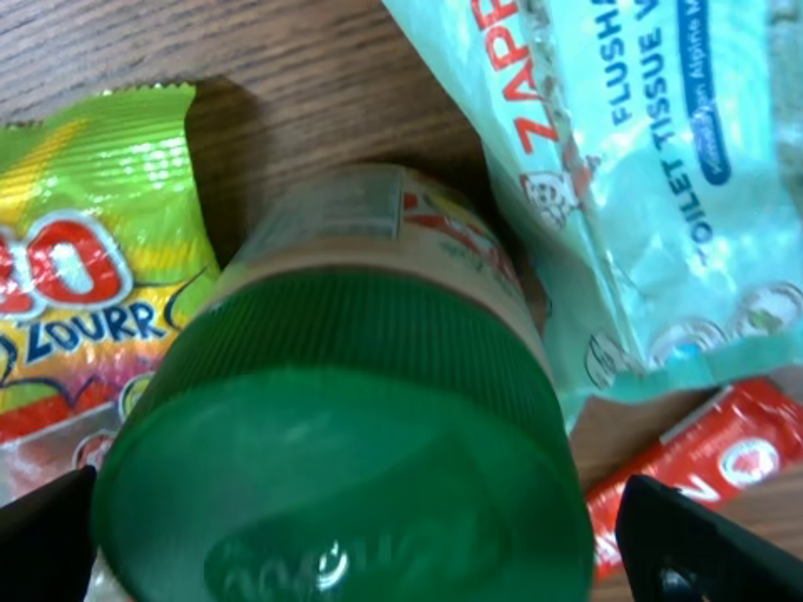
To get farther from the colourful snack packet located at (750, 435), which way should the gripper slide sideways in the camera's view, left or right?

left

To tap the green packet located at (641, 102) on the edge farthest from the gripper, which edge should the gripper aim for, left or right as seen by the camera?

right

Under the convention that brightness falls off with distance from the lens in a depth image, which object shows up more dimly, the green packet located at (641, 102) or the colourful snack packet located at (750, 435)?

the colourful snack packet

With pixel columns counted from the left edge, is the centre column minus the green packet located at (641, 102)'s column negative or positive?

negative

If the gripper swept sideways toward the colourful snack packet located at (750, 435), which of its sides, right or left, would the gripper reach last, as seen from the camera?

right

